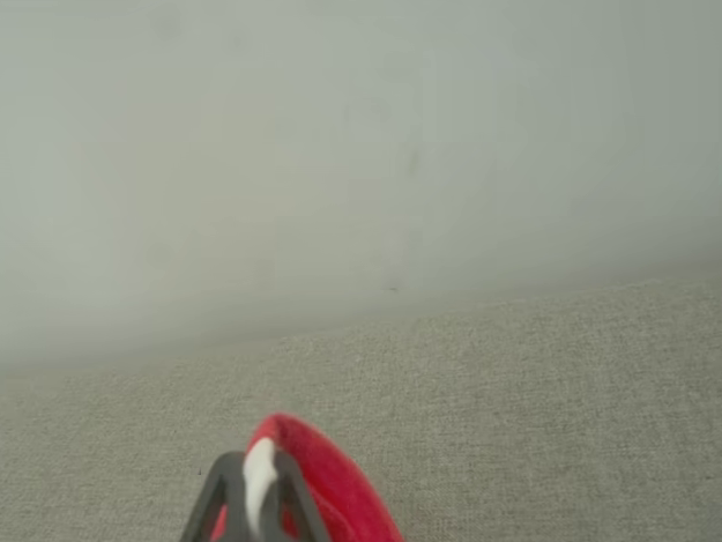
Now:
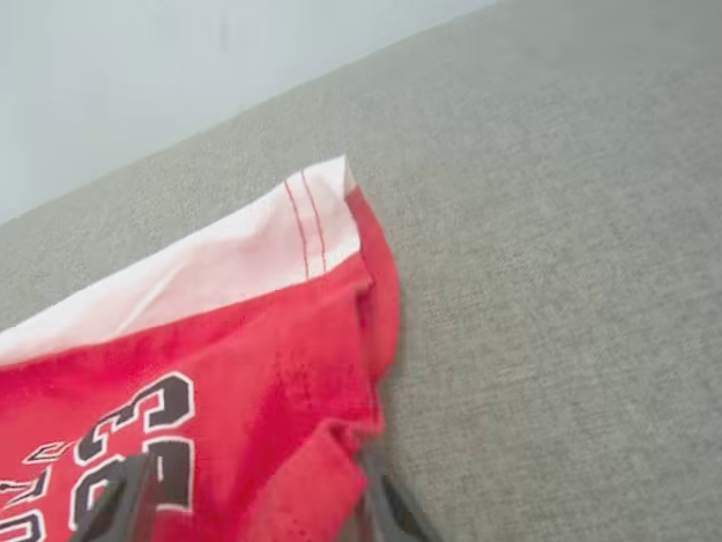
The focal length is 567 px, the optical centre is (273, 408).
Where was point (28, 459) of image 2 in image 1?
out of view
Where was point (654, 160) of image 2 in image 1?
out of view
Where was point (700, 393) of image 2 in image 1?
out of view
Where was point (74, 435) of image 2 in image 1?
out of view
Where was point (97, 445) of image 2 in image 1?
out of view
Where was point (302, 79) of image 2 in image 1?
[350, 272]
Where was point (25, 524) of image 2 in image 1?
out of view
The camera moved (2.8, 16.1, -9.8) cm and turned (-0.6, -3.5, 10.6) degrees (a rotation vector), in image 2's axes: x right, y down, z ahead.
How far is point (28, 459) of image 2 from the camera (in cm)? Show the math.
Match in image 1: out of view, so can't triangulate
Depth: about 15.2 cm
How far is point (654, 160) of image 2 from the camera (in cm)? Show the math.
Match in image 1: out of view, so can't triangulate
Depth: about 15.3 cm
